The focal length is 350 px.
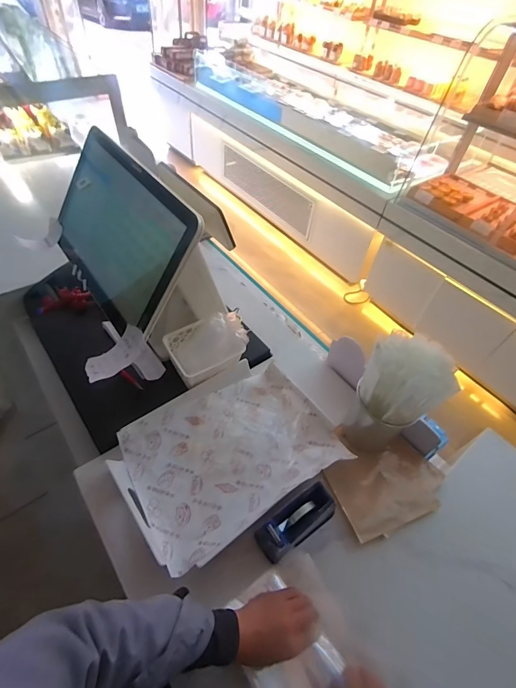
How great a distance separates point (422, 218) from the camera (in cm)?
179.4

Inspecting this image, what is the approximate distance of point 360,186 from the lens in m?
2.055

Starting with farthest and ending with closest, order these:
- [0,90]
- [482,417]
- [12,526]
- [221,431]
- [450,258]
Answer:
[482,417]
[450,258]
[12,526]
[0,90]
[221,431]

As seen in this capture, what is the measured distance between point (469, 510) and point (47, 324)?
3.345 ft

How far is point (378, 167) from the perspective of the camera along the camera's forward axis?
1.910m

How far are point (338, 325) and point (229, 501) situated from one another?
1888 mm

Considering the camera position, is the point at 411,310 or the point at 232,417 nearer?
the point at 232,417

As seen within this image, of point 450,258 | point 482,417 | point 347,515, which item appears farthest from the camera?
point 482,417

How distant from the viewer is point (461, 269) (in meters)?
1.772

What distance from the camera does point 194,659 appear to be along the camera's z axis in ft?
1.308

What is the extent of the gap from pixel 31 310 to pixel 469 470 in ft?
3.533

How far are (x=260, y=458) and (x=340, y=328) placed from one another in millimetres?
1796

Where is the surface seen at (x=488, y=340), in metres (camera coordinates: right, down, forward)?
(1.201, -0.019, 1.817)

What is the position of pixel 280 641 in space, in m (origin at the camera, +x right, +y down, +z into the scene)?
(0.029, 0.383, 0.449)

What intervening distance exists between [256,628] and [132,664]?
0.539ft

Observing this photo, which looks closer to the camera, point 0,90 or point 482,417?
point 0,90

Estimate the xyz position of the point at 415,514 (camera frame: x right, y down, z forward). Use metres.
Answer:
(0.285, 0.307, 0.628)

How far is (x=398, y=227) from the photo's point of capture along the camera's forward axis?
1928 millimetres

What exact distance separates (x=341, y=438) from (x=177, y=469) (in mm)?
336

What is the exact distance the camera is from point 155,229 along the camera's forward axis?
1.756ft

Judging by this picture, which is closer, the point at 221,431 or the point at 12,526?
the point at 221,431

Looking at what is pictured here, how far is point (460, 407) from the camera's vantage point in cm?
214.7

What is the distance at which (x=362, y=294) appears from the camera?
2374mm
